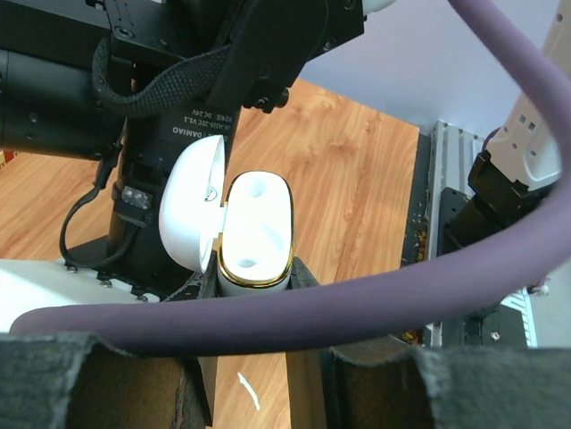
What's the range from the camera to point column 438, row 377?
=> 3.4 centimeters
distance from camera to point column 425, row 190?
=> 60.3 centimeters
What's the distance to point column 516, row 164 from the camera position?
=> 39.3 centimeters
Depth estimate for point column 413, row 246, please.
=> 50.5 centimeters
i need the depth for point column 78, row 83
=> 14.7 centimeters
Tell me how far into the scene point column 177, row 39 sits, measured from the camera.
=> 15.6 centimeters
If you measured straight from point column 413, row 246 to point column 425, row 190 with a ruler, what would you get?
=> 13.3 centimeters
